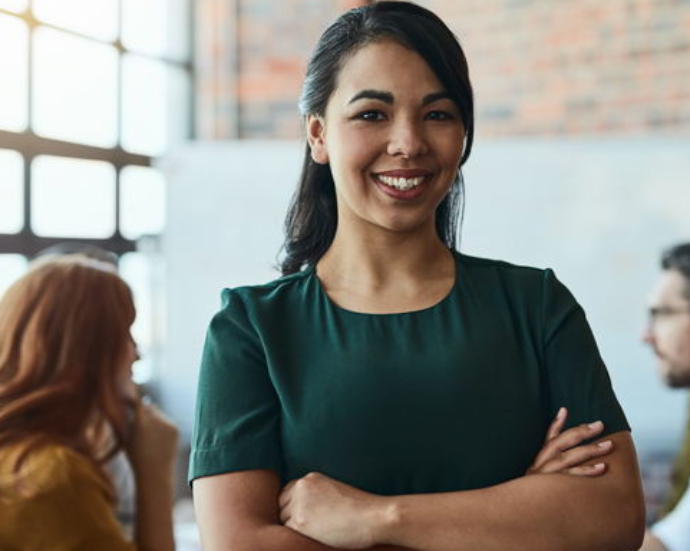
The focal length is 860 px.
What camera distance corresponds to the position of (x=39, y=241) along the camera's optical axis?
386 cm

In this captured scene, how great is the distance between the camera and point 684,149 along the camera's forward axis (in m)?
3.44

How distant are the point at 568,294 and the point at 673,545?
3.46ft

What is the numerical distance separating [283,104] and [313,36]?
38 centimetres

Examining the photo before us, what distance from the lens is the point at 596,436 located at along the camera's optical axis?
105 centimetres

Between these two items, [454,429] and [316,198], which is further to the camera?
[316,198]

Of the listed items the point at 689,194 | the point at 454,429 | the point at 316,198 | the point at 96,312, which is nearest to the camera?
the point at 454,429

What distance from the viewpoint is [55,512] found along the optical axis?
4.85 ft

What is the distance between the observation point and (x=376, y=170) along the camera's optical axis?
108cm

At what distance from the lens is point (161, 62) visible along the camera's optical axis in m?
4.55

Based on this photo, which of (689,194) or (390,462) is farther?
(689,194)

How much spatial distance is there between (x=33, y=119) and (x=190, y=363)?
1.26 meters

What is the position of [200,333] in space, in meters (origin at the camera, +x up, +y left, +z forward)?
(-0.25, 0.63, 3.78)

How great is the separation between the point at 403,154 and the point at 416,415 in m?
0.32

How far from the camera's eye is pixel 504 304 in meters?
1.10

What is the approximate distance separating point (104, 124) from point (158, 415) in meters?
2.65

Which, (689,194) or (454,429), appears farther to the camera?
(689,194)

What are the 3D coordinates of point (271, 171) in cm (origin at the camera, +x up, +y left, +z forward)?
(45, 31, 371)

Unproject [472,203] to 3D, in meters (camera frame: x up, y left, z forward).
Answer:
(0.31, -0.54, 3.59)

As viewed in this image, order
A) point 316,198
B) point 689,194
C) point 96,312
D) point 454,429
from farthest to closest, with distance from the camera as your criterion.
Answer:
point 689,194 → point 96,312 → point 316,198 → point 454,429

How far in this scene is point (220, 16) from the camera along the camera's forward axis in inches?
179

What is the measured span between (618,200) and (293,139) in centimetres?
171

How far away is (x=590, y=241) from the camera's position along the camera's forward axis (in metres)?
3.54
